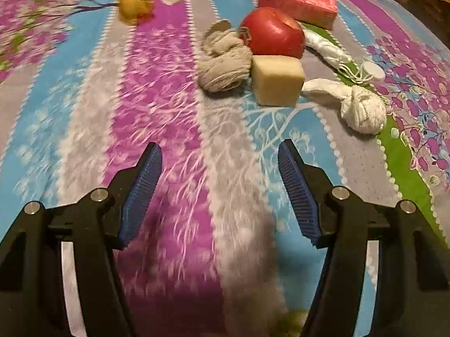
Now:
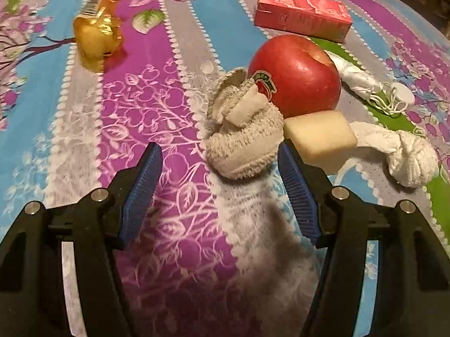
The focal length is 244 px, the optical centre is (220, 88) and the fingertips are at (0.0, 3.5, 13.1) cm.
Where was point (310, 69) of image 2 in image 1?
[279, 28]
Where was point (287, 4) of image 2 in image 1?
out of view
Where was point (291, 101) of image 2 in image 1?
[261, 46]
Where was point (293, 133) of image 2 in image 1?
[256, 63]
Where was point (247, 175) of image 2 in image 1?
[220, 85]
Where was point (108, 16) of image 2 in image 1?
out of view
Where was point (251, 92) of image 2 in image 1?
[231, 35]
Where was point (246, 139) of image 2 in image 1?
[221, 59]
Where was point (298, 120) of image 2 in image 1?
[262, 57]
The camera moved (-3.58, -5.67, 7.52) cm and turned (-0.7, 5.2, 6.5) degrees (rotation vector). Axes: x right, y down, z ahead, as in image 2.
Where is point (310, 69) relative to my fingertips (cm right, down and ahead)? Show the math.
In image 1: (279, 28)
Lens distortion: small
Corrected for the turn = (279, 28) rotated by (0.7, -5.2, -6.5) degrees = (249, 21)
Disparity in x = 249 - 310 = -61 px
Pixels from centre = 249 - 220 = 29 px
Depth = (focal length * move right - pixels from centre * move ahead) / disparity = (244 * (-3.58) - 29 * 7.52) / (-61) = (-873.52 - 218.08) / (-61) = -1091.6 / (-61) = 17.9 cm
Right of the camera: about 7.0 cm
Down from the camera: about -1.5 cm
Offset = (right, down, depth) - fingertips = (7.0, -1.5, 17.9) - (0.0, 3.5, 13.1) = (7.0, -5.0, 4.8) cm
Between the fingers? no
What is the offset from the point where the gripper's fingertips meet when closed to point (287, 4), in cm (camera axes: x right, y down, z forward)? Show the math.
In image 1: out of view, so can't triangulate
Depth: about 29.2 cm
Right of the camera: about 8.7 cm
Down from the camera: about -10.9 cm
Offset = (right, down, depth) - fingertips = (8.7, -10.9, 29.2) - (0.0, 3.5, 13.1) = (8.7, -14.4, 16.1) cm
Between the fingers? no
